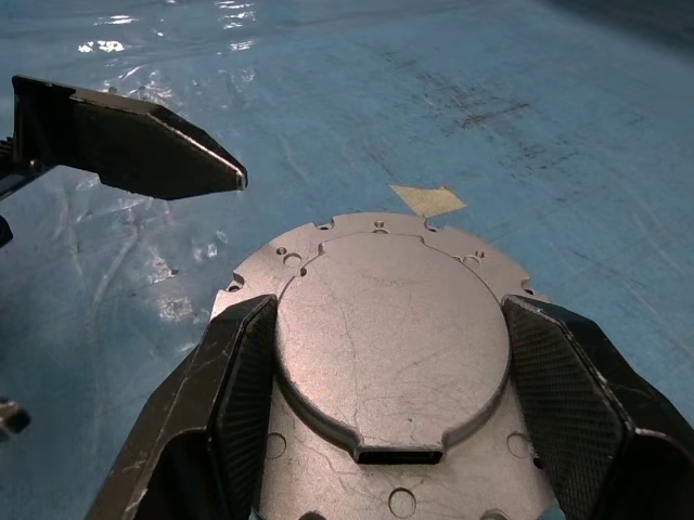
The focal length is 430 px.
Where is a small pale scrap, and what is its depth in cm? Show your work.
Location: (427, 203)
Edge pixels: (404, 201), (466, 204)
Apparent size = √((466 - 404)² + (204 - 201)²) = 62 px
True size ≈ 2.9 cm
Distance from the camera = focal length · true size / apparent size = 430 · 2.9 / 62 = 20.1 cm
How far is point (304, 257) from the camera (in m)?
0.120
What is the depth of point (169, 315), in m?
0.158
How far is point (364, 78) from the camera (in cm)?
28.8
